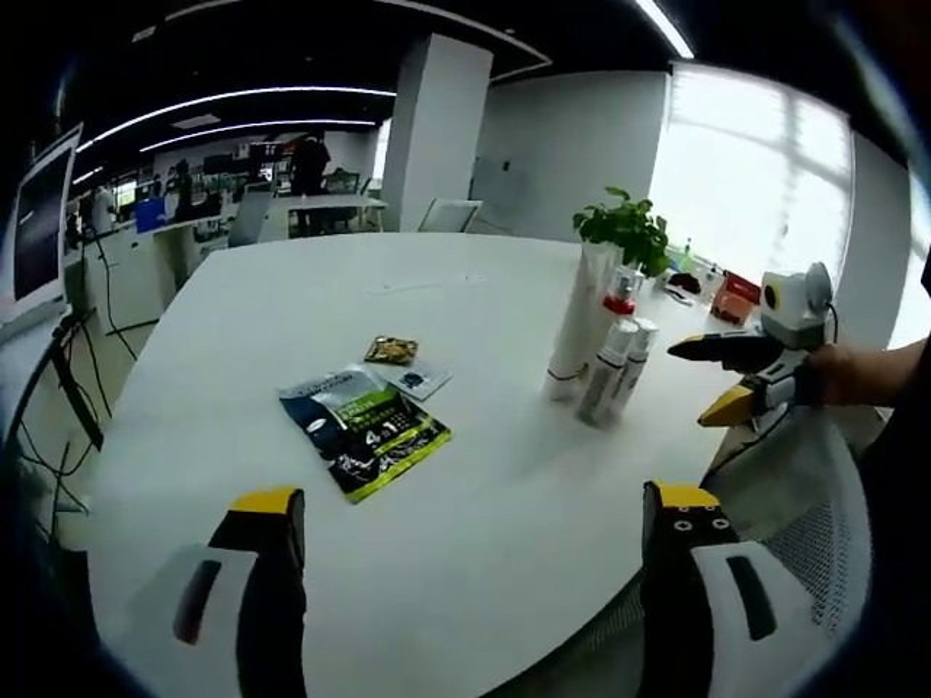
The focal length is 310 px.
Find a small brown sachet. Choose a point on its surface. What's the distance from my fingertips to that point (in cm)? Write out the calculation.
Where the fingertips would meet: at (466, 467), depth ≈ 12.4 cm
Small brown sachet: at (390, 349), depth ≈ 40.4 cm
Ahead = object depth − fingertip depth = 40.4 − 12.4 = 28.0 cm
Right of the fingertips ≈ -10.8 cm
Down from the fingertips ≈ -4.9 cm
Total distance = √(ahead² + right² + down²) = √(28.0² + (-10.8)² + (-4.9)²) = 30.4 cm
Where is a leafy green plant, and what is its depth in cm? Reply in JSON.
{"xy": [627, 229], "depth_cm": 87.6}
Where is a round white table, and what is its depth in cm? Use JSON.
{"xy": [291, 304], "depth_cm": 47.7}
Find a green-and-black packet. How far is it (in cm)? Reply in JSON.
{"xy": [364, 432], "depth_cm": 27.1}
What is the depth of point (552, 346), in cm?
48.4
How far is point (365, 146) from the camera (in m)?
5.04
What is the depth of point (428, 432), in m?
0.29
